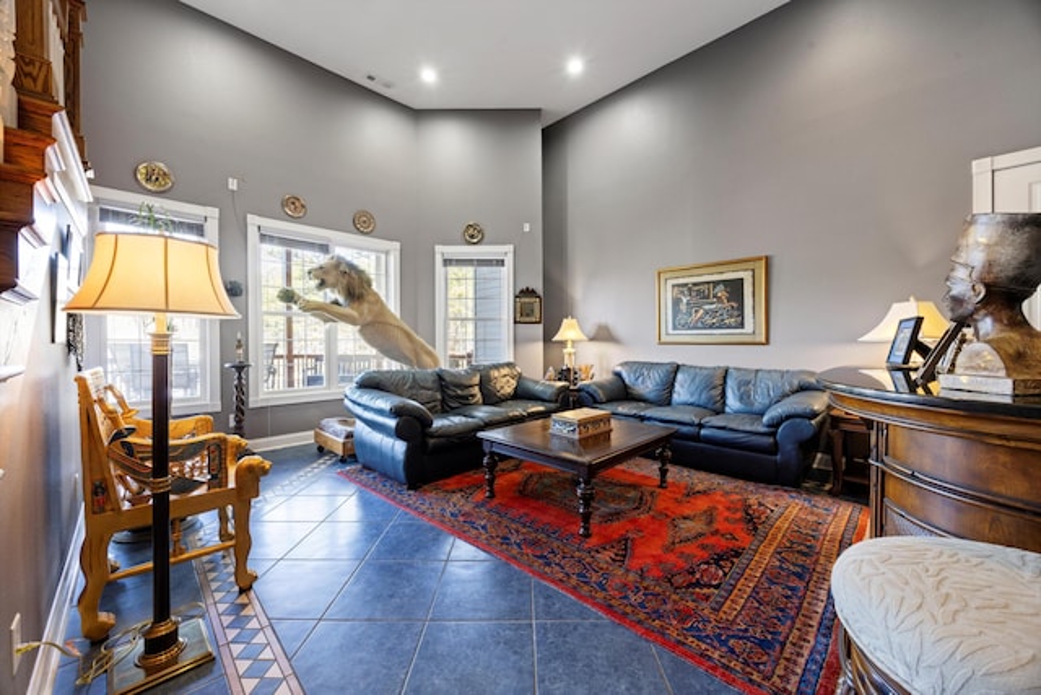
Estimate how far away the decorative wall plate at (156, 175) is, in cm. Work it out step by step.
Endpoints: (134, 177), (174, 177)
Actual size ≈ 35.5 cm
Apparent size = 174 − 134 = 40 px
Focal length ≈ 410 px
Distance from the camera = focal length × actual size ÷ apparent size = 410 × 35.5 ÷ 40 = 363.9 cm
